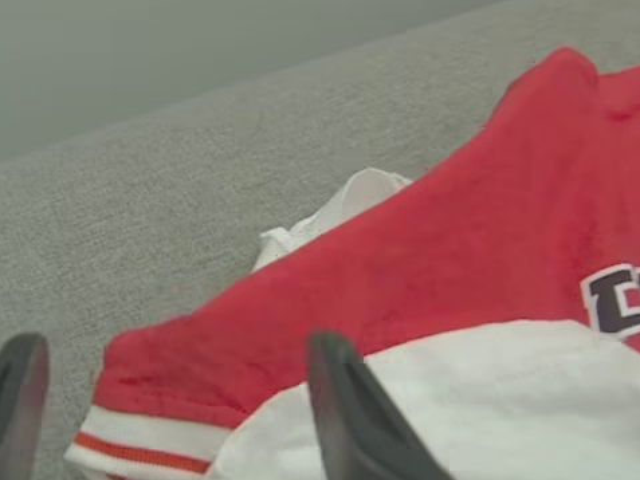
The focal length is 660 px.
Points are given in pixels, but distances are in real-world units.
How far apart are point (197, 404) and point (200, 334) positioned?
1.8 cm

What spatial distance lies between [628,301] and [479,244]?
0.051 m

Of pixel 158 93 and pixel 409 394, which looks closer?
pixel 409 394

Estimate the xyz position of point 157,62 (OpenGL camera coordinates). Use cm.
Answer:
(-13.5, 15.1, -55.0)

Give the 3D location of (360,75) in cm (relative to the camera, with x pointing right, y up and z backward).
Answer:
(1.7, 8.0, -34.3)

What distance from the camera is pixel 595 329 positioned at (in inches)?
8.12

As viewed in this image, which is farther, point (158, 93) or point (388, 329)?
point (158, 93)

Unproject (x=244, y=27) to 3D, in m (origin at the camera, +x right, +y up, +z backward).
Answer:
(-0.065, 0.181, -0.576)

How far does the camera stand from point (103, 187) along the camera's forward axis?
0.876 ft

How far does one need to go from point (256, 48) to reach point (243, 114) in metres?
0.302

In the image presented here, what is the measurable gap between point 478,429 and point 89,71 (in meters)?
0.447

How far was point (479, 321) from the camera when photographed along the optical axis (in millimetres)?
198

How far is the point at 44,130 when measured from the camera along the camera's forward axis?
52.8 centimetres

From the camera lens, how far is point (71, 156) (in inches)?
11.60

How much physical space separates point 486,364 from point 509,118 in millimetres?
83

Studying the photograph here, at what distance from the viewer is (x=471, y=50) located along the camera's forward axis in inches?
14.21

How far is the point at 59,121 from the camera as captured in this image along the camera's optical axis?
1.739 feet

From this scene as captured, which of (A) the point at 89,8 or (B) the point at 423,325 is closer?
(B) the point at 423,325

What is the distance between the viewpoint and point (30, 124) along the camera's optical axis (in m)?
0.516

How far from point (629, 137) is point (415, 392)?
162 millimetres

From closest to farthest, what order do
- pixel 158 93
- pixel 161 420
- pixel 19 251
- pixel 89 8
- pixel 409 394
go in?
pixel 161 420 → pixel 409 394 → pixel 19 251 → pixel 89 8 → pixel 158 93

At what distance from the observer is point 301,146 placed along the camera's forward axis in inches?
11.45

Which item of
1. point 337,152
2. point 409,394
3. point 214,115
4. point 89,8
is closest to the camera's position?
point 409,394
